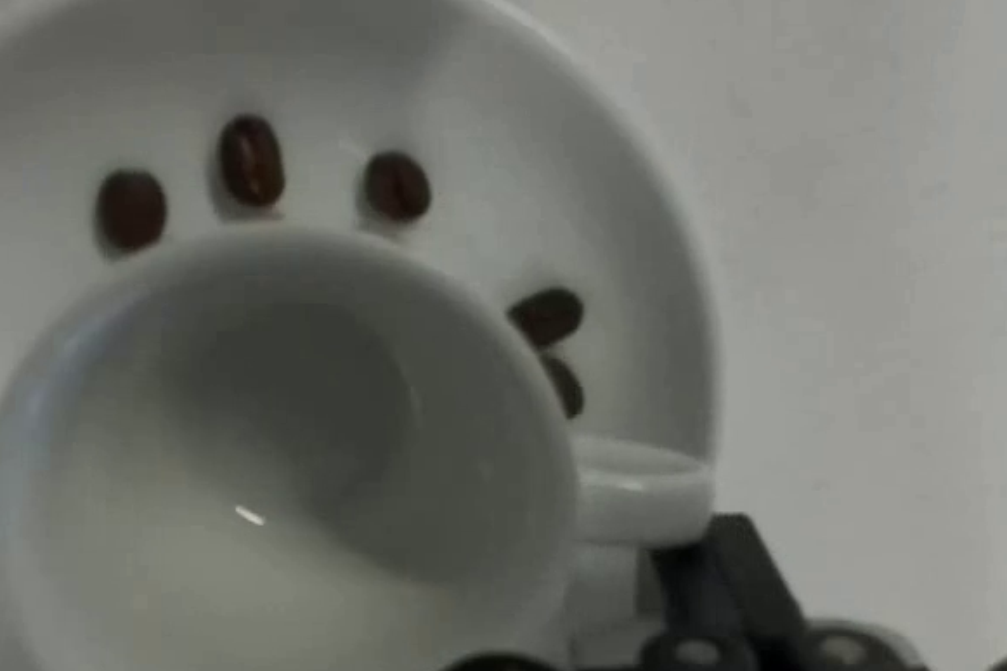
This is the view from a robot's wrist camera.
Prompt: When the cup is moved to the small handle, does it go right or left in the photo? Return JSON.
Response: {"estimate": "right"}

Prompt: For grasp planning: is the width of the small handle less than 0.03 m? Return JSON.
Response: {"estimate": true}

